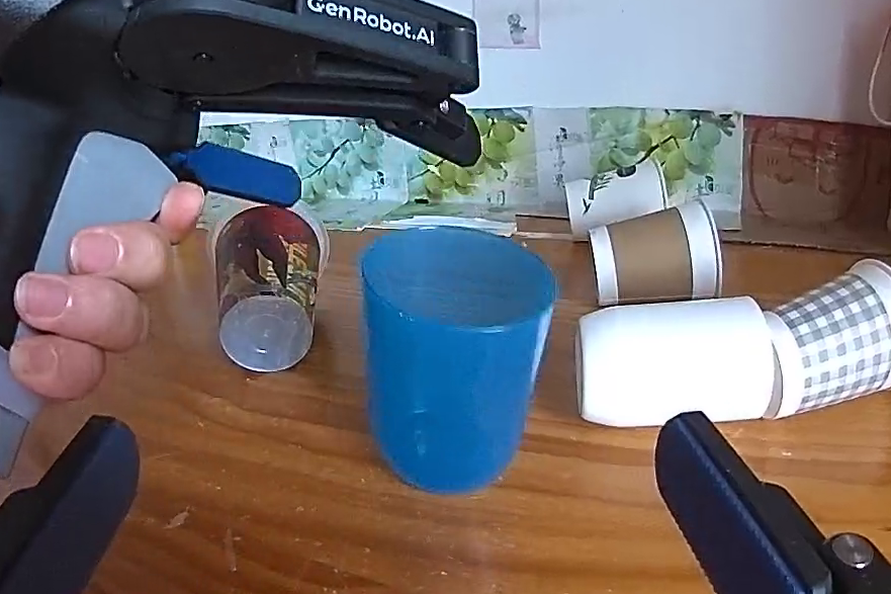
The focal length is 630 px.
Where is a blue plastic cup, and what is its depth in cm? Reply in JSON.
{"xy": [453, 354], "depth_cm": 20.7}
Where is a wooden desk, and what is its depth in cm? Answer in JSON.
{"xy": [492, 577], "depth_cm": 20.4}
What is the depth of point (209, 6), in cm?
10.6
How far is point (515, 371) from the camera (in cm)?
21.7
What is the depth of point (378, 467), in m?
0.275
